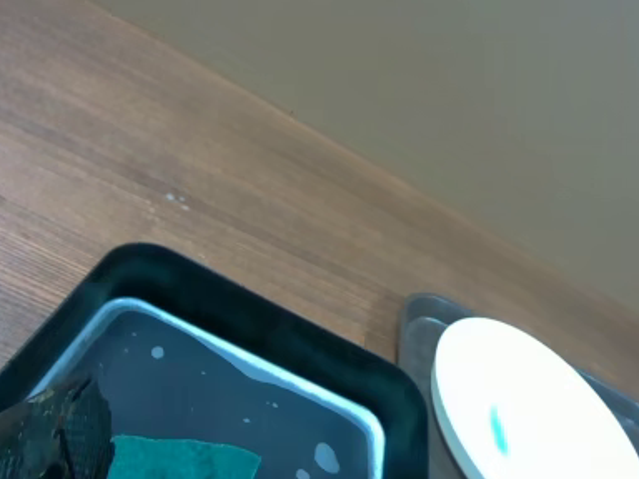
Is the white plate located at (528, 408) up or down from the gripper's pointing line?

For pointing at the white plate located at (528, 408), the required vertical shift in the gripper frame is down.

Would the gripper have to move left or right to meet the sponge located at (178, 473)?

Relative to the end effector, the sponge located at (178, 473) falls on the left.

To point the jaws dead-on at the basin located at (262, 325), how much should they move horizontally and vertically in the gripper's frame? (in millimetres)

The alignment correction needed for the basin located at (262, 325) in the tool frame is 64 millimetres to the left and 114 millimetres down.

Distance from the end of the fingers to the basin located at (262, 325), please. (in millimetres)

Right now, the basin located at (262, 325) is 212 millimetres from the gripper tips.

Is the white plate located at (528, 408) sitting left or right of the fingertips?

Aligning the TCP with the white plate located at (528, 408) requires a shift to the right.

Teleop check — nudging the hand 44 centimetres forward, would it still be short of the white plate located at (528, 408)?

no

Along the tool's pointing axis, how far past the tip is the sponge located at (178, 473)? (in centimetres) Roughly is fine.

Looking down the gripper's axis, the fingertips are behind the sponge located at (178, 473) by 7 centimetres.

